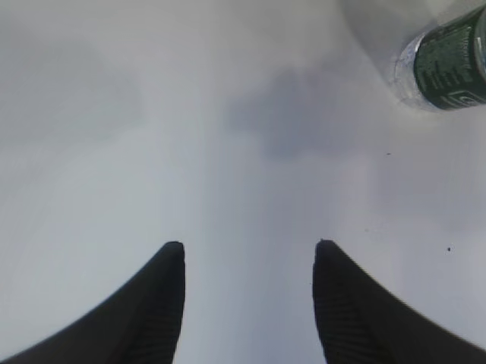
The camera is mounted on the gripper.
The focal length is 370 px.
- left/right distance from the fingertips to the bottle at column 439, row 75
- 12.0 cm to the right
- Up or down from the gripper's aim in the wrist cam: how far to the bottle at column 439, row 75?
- 4.3 cm up
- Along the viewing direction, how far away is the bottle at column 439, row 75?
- 23.8 cm
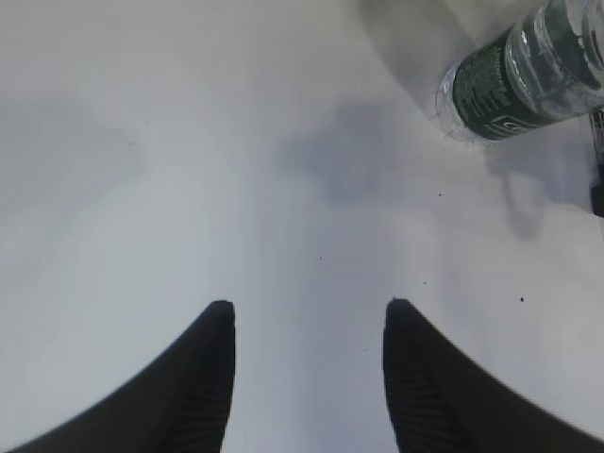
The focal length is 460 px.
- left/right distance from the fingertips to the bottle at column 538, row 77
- 11.1 cm to the right
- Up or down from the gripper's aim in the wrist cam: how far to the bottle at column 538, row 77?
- 5.2 cm up
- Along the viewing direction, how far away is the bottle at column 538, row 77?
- 22.7 cm
